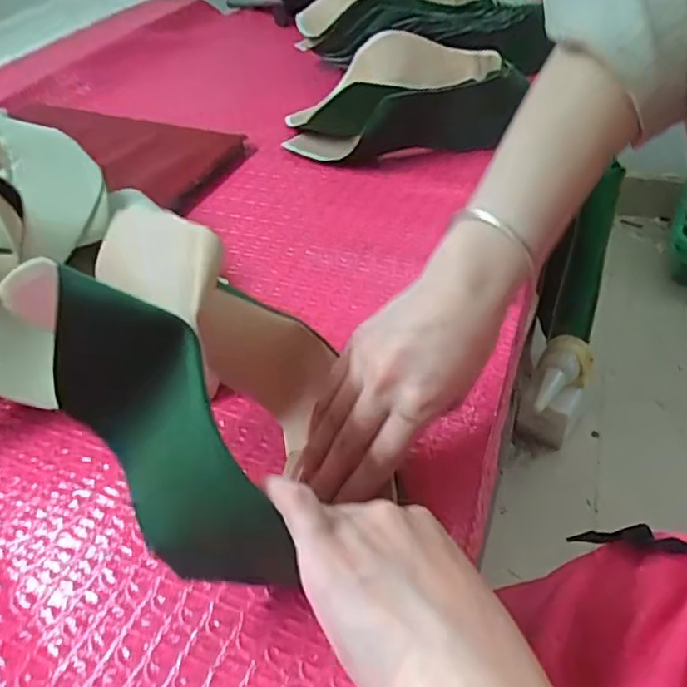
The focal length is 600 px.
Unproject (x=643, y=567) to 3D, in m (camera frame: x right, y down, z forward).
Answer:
(0.206, 0.154, 0.408)

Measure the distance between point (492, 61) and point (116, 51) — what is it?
0.562 metres

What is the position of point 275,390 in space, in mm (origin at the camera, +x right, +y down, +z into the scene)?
(-37, 26, 328)

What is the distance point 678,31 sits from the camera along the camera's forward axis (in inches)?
10.85

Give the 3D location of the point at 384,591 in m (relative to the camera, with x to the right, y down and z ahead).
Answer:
(0.013, 0.080, 0.192)

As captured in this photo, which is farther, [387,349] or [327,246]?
[327,246]

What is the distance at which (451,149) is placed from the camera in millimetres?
638

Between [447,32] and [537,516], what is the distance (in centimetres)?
94.7

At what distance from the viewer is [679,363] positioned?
57.04 inches

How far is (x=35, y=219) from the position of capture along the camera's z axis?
0.446 metres

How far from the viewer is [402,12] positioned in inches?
29.02

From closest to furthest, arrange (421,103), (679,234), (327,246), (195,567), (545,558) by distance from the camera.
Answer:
(195,567), (327,246), (421,103), (545,558), (679,234)

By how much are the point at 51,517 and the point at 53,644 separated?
74 millimetres

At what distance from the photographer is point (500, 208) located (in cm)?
29.9

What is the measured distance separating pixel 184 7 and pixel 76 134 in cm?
45.3

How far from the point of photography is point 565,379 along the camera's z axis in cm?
118.7

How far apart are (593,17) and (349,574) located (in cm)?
27.8

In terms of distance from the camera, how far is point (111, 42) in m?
0.886

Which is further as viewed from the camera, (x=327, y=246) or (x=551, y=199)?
(x=327, y=246)

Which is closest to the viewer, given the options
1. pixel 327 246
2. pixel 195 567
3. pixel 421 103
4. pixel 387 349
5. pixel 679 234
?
pixel 195 567

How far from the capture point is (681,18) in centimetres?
27.4

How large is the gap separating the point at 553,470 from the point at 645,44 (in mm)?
1116

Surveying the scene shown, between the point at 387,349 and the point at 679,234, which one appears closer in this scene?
the point at 387,349
